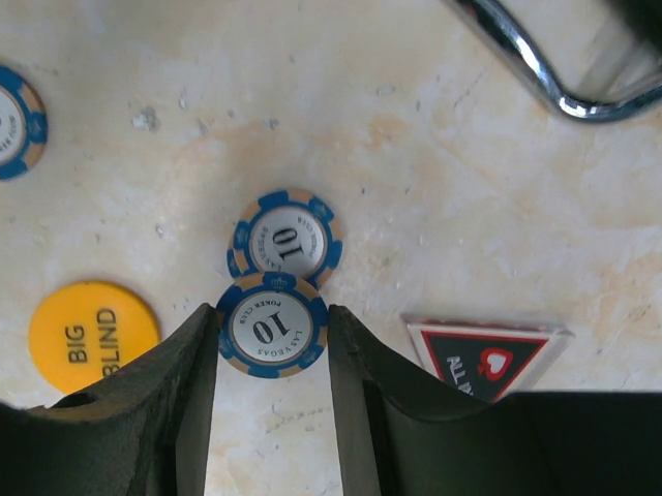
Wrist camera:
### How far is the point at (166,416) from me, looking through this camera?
Close to 7.0 cm.

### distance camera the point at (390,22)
That's 15.7 cm.

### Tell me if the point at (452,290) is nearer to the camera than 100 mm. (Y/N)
N

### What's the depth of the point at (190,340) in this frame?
About 10.4 cm.

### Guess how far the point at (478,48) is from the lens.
Estimated at 16.4 cm.

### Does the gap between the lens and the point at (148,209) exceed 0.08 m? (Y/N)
Y

